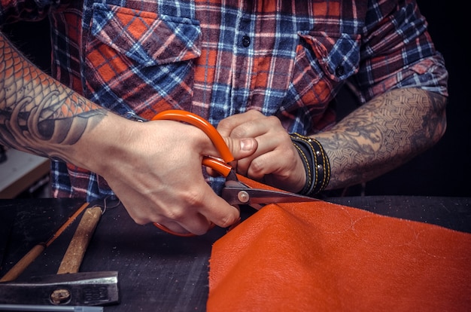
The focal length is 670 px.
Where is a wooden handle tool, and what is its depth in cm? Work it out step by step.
Position in the image: (80, 241)
Edges: (65, 273), (97, 206)
Size in the image = √((97 - 65)² + (273 - 206)²) = 74 px
Real size ≈ 8.0 cm
Distance = focal length × real size / size in the image = 670 × 8.0 / 74 = 72.4 cm
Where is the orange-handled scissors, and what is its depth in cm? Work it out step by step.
Position in the image: (227, 170)
Edges: (162, 111), (298, 202)
Size in the image = √((298 - 162)² + (202 - 111)²) = 164 px
Real size ≈ 17.5 cm
Distance = focal length × real size / size in the image = 670 × 17.5 / 164 = 71.5 cm
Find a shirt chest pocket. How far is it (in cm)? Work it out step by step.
Position in the image: (141, 59)
Edges: (85, 49), (193, 68)
Size in the image = √((193 - 85)² + (68 - 49)²) = 110 px
Real size ≈ 13.9 cm
Distance = focal length × real size / size in the image = 670 × 13.9 / 110 = 84.7 cm
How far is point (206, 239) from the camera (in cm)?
73.5
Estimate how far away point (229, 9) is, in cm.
84.1
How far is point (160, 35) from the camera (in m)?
0.84
